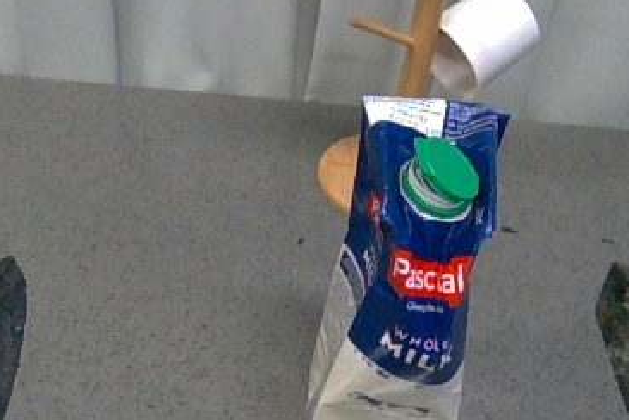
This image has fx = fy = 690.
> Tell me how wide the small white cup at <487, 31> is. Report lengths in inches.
About 2.4 in
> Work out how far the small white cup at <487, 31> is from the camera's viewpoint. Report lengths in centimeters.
About 50.8 cm
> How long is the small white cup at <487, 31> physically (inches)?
About 3.4 in
